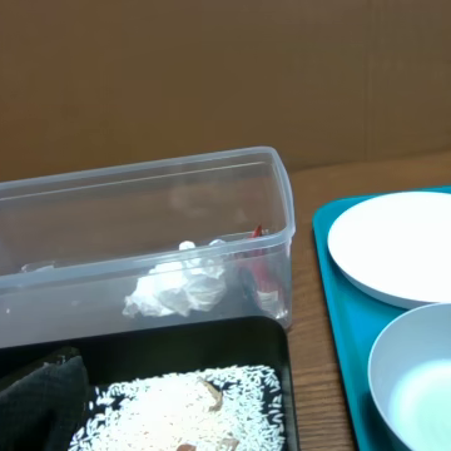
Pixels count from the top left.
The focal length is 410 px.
Operator: How much left-right adjustment before the fingers are lined up with the small white bowl located at [436, 342]?
Robot: It comes to 10.3 cm right.
Operator: Along the approach axis only, how far from the fingertips to the black tray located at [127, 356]?
Robot: 14.7 cm more.
Operator: What's the left-right separation from the fingertips to the black tray?
Robot: Should be 11.0 cm left.
Operator: What distance separates the small white bowl located at [436, 342] from the camera?
Robot: That's 27.1 cm.
